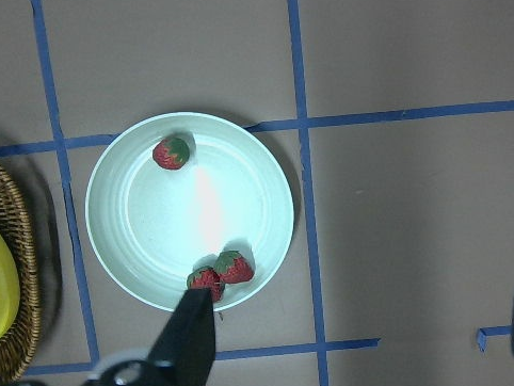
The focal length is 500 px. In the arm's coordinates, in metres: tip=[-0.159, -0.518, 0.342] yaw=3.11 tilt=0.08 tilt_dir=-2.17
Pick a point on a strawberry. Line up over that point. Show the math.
Strawberry: at (230, 266)
Spot straight below the gripper: (331, 170)
Gap right in the image ≈ -0.099 m
Gap up in the image ≈ -0.086 m
Image right, in the arm's axes = (cos(yaw), sin(yaw)) = (cos(3.11), sin(3.11)) = (-1.000, 0.032)
Image up, in the arm's axes = (-sin(yaw), cos(yaw)) = (-0.032, -1.000)
Move = gap right * image right + gap up * image up = -0.099 * (-1.000, 0.032) + (-0.086) * (-0.032, -1.000) = (0.102, 0.083) m
Goal = tip + move = (-0.159, -0.518) + (0.102, 0.083) = (-0.057, -0.435) m
Length of the move = sqrt(0.102^2 + 0.083^2) = 0.132 m
Lined up before moving (within 0.02 m)? 0.132 >= 0.02, so no
